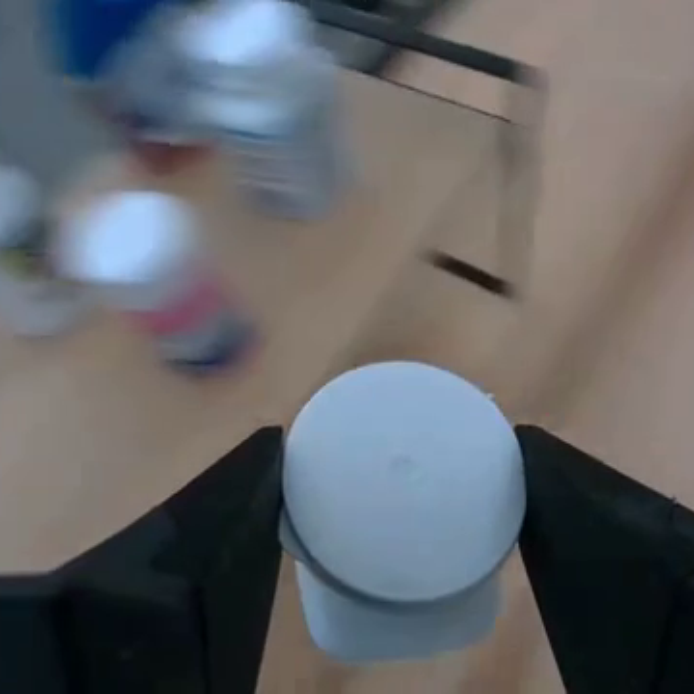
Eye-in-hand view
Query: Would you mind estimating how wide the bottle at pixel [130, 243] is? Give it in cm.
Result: The bottle at pixel [130, 243] is roughly 3.6 centimetres across.
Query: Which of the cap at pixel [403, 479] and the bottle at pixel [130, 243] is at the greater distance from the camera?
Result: Of the cap at pixel [403, 479] and the bottle at pixel [130, 243], the one sitting further away is the bottle.
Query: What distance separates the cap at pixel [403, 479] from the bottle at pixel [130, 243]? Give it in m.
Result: The Euclidean distance from the cap at pixel [403, 479] to the bottle at pixel [130, 243] measures 0.148 metres.
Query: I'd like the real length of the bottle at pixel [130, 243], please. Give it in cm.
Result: The span of the bottle at pixel [130, 243] along its longest direction is 8.2 centimetres.
